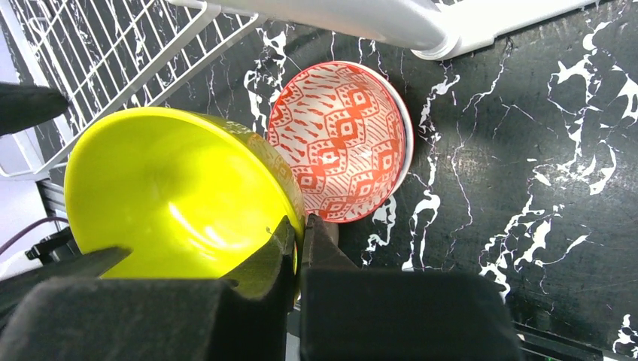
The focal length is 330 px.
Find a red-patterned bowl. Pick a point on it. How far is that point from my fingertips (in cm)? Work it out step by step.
Where the fingertips would meet: at (302, 222), depth: about 14.9 cm
Red-patterned bowl: at (335, 127), depth: about 28.8 cm
Ahead = object depth - fingertip depth = 28.8 - 14.9 = 13.9 cm
Right of the fingertips: about 2.2 cm
Down from the fingertips: about -6.7 cm
Straight-line distance = sqrt(ahead^2 + right^2 + down^2) = sqrt(13.9^2 + 2.2^2 + (-6.7)^2) = 15.6 cm
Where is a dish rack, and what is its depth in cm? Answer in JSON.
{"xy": [118, 59], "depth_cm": 44.7}
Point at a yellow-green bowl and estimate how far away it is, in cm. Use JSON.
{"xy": [182, 192], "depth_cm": 18.1}
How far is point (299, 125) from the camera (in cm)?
28.5
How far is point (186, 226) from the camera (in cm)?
18.7
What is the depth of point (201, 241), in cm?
18.8
